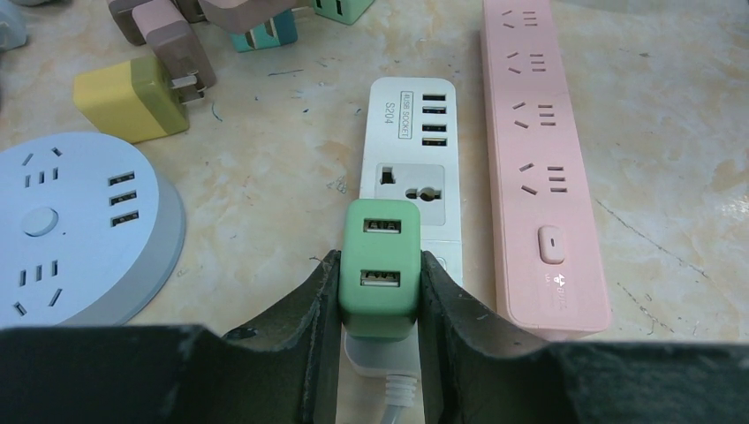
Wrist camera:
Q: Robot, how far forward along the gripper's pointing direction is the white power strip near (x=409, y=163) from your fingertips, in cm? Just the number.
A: 6.1
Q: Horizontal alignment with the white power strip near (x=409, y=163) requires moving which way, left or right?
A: right
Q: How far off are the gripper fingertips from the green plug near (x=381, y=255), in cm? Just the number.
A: 3.0
